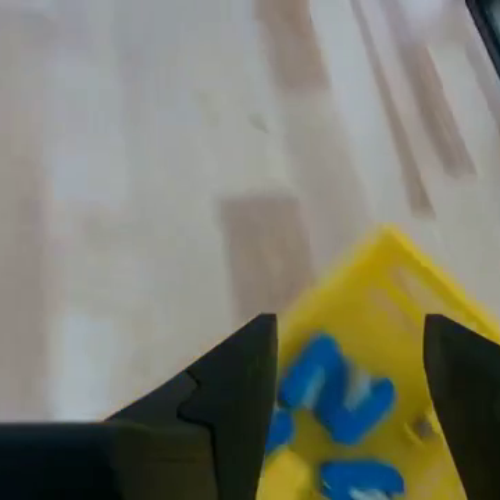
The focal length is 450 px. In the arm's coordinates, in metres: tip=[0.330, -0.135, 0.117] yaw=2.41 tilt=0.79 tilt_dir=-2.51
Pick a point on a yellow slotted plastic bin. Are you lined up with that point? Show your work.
Yellow slotted plastic bin: at (367, 306)
Going straight down, the gripper lands at: (286, 390)
Gap right in the image ~ 0.046 m
Gap up in the image ~ 0.048 m
Image right, in the arm's axes = (cos(yaw), sin(yaw)) = (cos(2.41), sin(2.41)) = (-0.744, 0.668)
Image up, in the arm's axes = (-sin(yaw), cos(yaw)) = (-0.668, -0.744)
Move = gap right * image right + gap up * image up = 0.046 * (-0.744, 0.668) + 0.048 * (-0.668, -0.744) = (-0.066, -0.005) m
New position = tip + move = (0.330, -0.135) + (-0.066, -0.005) = (0.264, -0.140) m
Length of the move = sqrt((-0.066)**2 + (-0.005)**2) = 0.066 m
Lined up (within 0.02 m)? 0.066 >= 0.02, so no
